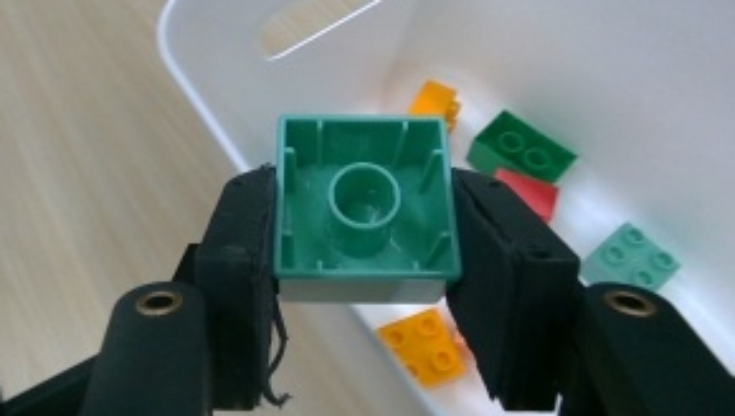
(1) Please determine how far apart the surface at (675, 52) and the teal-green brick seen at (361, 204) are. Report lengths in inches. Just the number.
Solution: 7.7
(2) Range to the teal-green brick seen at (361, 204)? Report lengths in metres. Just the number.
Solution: 0.101
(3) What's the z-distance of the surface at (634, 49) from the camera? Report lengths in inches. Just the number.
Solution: 9.8
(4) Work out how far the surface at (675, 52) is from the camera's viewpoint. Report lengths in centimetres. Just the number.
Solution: 23.5
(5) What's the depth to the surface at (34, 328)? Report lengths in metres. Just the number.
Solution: 0.279
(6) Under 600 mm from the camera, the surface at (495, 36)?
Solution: Yep
